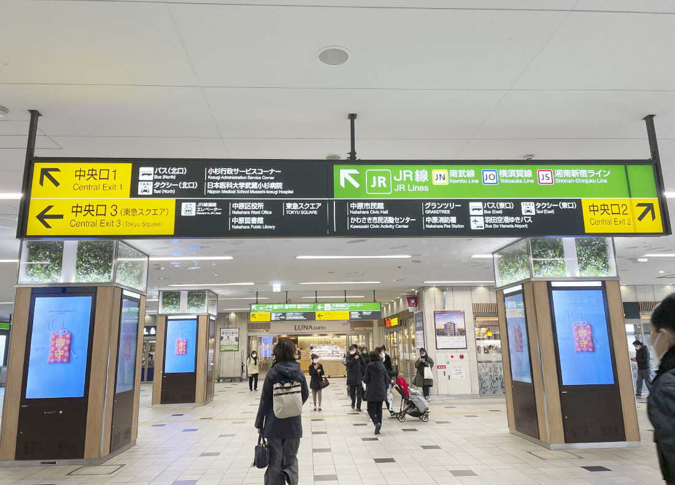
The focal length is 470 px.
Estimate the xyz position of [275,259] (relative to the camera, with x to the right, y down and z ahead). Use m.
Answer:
(-1.31, 0.37, 9.88)

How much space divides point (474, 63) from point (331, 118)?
132 cm

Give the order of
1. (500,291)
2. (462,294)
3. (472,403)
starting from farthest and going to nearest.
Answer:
(462,294) > (472,403) > (500,291)

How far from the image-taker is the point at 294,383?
373cm

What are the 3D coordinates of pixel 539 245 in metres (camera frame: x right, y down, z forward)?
(2.93, 0.05, 6.75)

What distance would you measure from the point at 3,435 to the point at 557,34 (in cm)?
738

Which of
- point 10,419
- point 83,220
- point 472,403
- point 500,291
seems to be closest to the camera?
point 83,220

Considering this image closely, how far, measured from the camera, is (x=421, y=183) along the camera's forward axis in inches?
150

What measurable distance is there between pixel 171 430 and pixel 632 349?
14.0m

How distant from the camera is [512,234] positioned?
372 cm

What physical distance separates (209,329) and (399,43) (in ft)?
37.8

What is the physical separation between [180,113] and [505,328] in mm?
6042

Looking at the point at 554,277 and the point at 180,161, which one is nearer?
the point at 180,161

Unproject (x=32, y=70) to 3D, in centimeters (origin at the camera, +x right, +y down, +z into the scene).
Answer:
(-214, -121, 326)

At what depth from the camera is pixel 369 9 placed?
9.00 feet

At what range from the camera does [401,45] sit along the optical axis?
3.07 m

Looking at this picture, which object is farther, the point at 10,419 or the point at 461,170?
the point at 10,419

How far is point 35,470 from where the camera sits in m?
5.68

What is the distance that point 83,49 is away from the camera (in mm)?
3045

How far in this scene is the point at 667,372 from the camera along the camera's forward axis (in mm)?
1410

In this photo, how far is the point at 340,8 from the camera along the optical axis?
8.97 ft

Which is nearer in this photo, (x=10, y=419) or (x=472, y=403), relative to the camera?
(x=10, y=419)

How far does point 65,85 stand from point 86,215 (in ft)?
3.18
